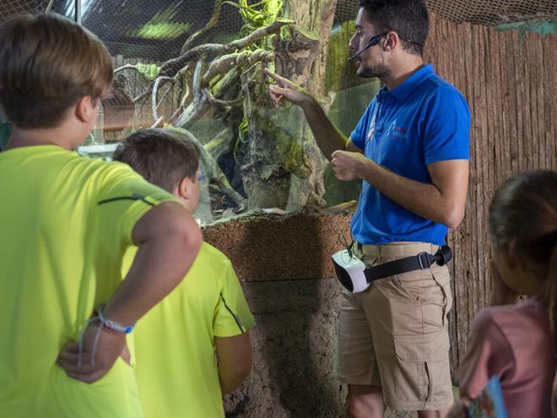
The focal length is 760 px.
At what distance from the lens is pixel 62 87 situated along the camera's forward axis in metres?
1.60

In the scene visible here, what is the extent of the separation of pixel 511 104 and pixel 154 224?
12.0 ft

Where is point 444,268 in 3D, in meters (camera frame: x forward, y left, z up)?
(2.94, -0.64, -0.23)

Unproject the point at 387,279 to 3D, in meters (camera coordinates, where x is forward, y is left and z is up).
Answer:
(2.85, -0.41, -0.27)

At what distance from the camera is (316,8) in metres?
3.98

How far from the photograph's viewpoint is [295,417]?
362 centimetres

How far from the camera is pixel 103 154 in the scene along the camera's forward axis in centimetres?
393

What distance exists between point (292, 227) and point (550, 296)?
1986 millimetres

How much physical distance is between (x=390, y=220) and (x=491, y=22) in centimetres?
264

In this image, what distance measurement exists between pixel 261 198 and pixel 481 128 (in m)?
1.46

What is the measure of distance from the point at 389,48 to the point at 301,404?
1721 mm

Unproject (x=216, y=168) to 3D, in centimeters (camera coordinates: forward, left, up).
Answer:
(415, 34, 22)

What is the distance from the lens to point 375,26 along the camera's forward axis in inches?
117

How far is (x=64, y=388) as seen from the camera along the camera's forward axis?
1.56 metres

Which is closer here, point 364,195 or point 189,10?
point 364,195

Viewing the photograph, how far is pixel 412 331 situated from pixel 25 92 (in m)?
1.73

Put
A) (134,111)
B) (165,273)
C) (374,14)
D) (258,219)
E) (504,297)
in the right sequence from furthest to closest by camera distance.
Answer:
(134,111) > (258,219) > (374,14) > (504,297) > (165,273)

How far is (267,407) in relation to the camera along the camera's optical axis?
11.6ft

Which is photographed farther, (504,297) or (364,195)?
(364,195)

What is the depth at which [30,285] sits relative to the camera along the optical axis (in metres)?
1.56

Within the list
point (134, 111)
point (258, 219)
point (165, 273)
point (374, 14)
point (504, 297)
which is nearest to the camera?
point (165, 273)

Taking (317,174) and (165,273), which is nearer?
(165,273)

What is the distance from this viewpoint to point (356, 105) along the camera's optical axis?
417cm
